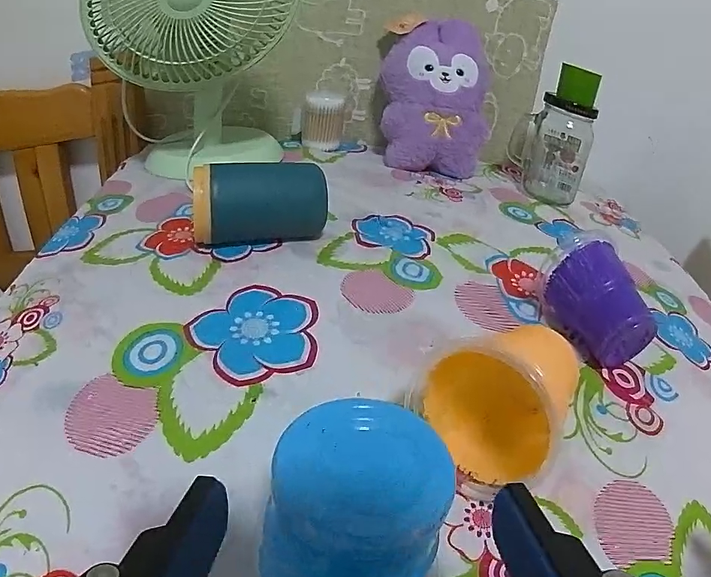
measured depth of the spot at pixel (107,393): 22.9 centimetres
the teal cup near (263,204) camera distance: 35.7 centimetres
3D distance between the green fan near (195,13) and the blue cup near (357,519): 43.1 centimetres
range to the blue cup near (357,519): 10.7 centimetres
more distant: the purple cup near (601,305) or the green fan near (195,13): The green fan
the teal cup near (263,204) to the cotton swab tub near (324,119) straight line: 28.4 centimetres
